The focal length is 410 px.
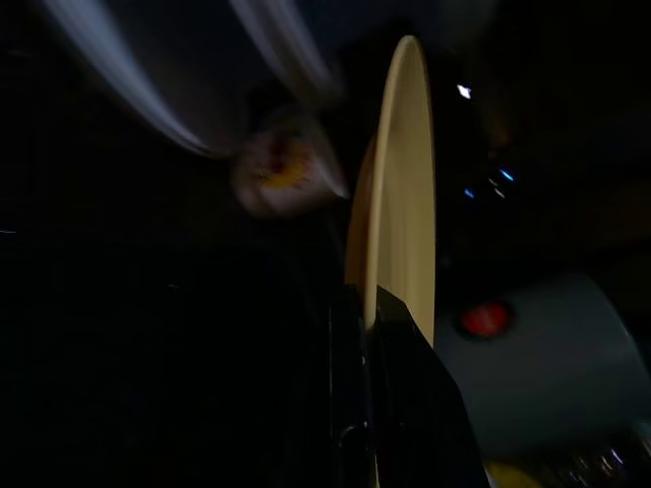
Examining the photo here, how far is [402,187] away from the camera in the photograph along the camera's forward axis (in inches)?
9.01

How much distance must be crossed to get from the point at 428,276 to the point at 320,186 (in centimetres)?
14.3

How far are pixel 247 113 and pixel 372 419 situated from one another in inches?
14.14

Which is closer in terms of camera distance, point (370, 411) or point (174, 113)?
point (370, 411)

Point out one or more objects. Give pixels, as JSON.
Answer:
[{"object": "round pale yellow plate", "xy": [402, 193]}]

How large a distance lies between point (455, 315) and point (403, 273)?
0.161 m

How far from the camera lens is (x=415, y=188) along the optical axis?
0.815ft

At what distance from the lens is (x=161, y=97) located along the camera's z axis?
0.273 metres

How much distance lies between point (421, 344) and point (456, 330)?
297mm

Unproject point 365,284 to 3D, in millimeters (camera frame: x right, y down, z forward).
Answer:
(9, 10, 91)

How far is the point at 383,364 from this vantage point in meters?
0.075

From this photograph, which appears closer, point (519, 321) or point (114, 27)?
point (114, 27)

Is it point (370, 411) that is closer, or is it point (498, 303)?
point (370, 411)

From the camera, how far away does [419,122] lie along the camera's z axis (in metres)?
0.230

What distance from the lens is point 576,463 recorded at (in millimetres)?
392

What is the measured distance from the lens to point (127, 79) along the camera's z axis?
0.807 ft

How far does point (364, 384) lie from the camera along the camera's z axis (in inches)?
2.75

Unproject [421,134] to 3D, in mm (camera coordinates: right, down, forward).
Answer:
(56, -60, 242)
